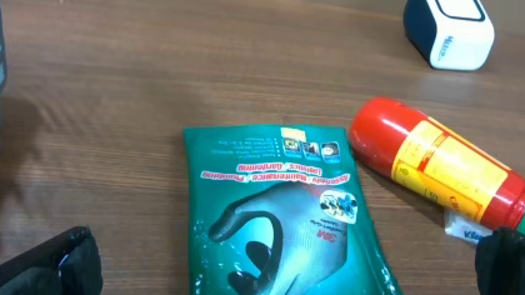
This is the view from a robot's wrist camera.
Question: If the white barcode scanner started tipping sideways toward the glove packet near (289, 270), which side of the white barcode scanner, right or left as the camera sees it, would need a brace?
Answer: left

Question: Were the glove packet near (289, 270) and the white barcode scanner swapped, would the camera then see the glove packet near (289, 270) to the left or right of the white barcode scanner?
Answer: right

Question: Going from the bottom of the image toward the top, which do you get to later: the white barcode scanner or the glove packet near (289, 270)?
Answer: the white barcode scanner

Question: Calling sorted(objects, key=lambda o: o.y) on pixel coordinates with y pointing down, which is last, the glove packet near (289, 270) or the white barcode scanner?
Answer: the glove packet

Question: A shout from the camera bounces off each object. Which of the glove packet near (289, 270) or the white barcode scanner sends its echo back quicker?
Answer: the glove packet

